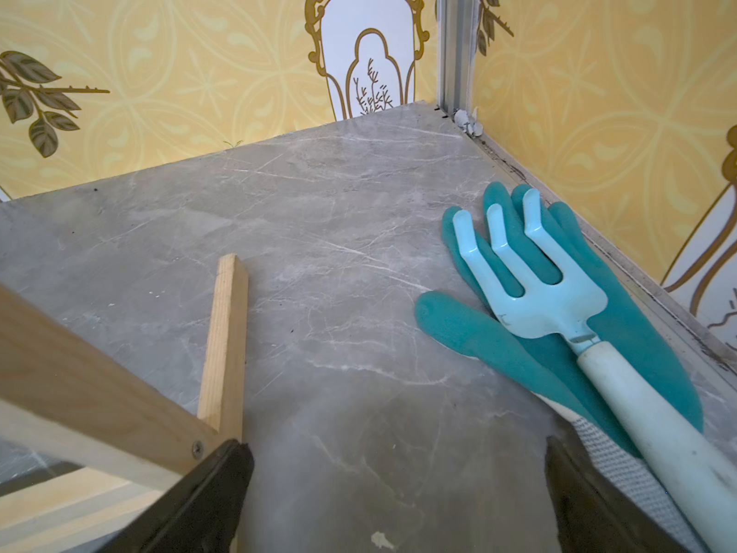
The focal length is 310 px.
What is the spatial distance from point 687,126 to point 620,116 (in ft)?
0.178

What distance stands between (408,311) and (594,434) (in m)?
0.118

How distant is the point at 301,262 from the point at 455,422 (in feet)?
0.539

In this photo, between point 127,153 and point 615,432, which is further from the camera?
point 127,153

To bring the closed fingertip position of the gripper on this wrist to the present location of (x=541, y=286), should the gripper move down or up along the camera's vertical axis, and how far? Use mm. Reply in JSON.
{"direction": "up", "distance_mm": 45}

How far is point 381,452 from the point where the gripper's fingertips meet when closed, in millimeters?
71

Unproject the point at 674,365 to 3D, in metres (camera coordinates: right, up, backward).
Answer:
(0.158, -0.043, -0.151)

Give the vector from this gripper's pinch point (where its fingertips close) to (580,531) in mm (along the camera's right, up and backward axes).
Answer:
(46, -8, 21)

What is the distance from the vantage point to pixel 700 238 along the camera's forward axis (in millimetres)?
217

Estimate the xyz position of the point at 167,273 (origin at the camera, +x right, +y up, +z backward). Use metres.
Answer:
(-0.170, 0.003, -0.277)

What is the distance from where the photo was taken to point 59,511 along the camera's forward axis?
12.8 cm

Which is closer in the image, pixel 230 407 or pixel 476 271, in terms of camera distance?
pixel 230 407

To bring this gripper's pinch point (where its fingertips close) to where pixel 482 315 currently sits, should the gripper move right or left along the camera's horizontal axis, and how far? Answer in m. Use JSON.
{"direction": "right", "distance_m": 0.059}

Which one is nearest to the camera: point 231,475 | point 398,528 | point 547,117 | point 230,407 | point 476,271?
point 231,475

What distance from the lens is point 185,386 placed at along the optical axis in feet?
0.662

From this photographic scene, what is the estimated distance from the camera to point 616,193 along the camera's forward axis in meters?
0.274

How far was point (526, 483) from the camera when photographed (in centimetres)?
14.1

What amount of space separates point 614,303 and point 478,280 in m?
0.081

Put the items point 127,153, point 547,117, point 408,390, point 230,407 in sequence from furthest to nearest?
point 127,153 → point 547,117 → point 408,390 → point 230,407

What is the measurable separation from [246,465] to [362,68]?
43.8 centimetres

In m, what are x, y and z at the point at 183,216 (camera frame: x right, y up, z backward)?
(-0.190, 0.057, -0.333)

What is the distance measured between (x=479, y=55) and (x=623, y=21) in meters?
0.182

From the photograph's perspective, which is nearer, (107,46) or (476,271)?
(476,271)

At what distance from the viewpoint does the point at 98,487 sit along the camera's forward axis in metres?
0.130

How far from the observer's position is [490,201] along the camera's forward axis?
0.779 feet

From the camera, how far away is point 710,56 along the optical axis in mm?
192

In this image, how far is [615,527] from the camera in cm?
5.9
